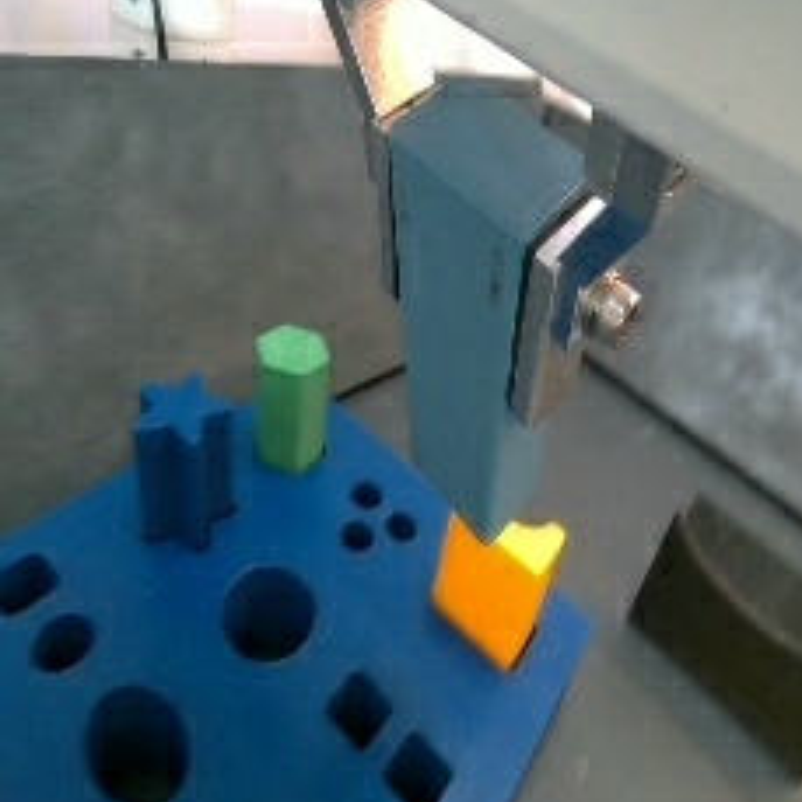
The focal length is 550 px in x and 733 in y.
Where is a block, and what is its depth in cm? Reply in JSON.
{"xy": [492, 593], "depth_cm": 25.7}
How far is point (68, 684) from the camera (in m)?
0.21
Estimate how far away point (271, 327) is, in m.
0.42
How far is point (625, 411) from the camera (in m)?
0.56
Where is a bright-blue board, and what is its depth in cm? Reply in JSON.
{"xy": [285, 702], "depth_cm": 23.1}
